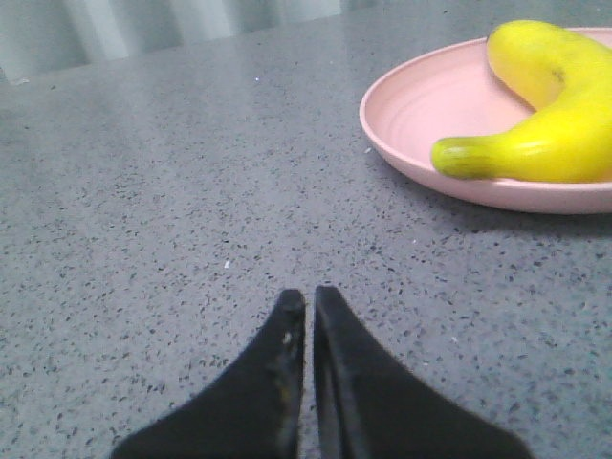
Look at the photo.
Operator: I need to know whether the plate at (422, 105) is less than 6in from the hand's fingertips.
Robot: No.
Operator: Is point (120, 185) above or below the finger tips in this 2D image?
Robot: Above.
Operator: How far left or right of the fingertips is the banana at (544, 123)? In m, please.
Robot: Right: 0.10m.
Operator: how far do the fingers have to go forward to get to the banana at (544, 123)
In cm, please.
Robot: Roughly 9cm.
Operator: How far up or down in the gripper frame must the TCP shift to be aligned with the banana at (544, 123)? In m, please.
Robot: Up: 0.04m.
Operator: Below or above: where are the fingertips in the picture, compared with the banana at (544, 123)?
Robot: Below.
